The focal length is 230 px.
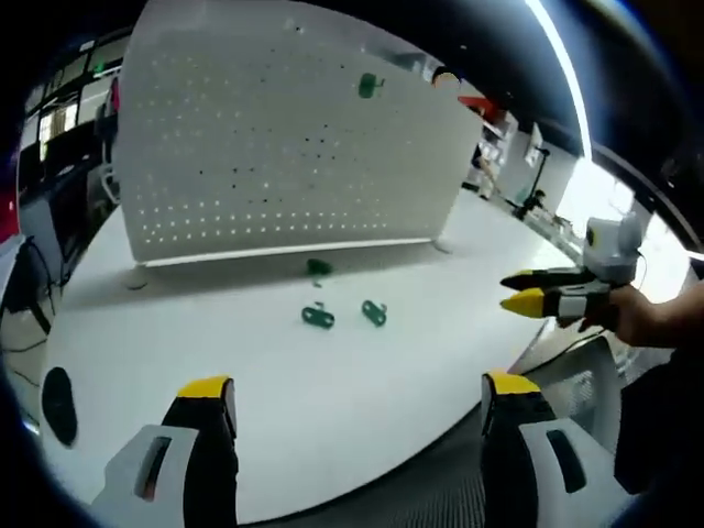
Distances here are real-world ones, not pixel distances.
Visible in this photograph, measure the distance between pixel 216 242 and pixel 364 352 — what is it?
0.947 ft

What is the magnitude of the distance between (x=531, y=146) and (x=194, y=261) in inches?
91.62

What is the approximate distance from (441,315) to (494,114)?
4947mm

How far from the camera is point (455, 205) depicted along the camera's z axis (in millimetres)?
1143

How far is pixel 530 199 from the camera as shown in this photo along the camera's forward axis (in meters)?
1.676

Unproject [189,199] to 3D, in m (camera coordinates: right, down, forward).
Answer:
(-0.245, -0.102, 0.271)

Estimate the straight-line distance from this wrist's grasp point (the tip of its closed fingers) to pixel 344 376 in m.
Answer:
0.146

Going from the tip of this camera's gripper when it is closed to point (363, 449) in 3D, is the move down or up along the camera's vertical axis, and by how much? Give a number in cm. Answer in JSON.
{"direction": "down", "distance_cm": 12.8}

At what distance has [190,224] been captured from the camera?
29.4cm

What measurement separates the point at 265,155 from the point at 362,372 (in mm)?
322

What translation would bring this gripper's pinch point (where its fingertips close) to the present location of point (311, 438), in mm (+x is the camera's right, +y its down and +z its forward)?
(-40, 113, 56)

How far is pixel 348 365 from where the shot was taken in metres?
0.263

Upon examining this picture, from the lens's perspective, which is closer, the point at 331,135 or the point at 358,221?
the point at 331,135

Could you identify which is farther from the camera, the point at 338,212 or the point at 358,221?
the point at 358,221

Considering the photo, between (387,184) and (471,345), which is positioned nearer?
(471,345)

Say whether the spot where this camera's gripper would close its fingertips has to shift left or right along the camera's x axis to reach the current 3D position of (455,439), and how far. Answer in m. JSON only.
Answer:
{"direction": "right", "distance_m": 0.119}

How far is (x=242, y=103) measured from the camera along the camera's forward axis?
228 millimetres

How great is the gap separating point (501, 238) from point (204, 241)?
1.084m

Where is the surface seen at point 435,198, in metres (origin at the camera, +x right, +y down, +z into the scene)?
(0.192, -0.171, 0.528)

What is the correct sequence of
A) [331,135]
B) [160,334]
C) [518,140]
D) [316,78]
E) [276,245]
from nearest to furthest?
[160,334], [316,78], [331,135], [276,245], [518,140]

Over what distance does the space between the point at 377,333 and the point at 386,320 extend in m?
0.032

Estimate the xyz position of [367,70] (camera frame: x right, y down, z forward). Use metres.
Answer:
(0.019, -0.311, 0.270)

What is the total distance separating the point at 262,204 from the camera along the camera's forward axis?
0.341m

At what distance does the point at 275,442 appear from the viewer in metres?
0.166

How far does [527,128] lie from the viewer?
338.3 cm

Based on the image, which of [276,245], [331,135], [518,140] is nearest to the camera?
[331,135]

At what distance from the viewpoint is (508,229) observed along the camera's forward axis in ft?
3.683
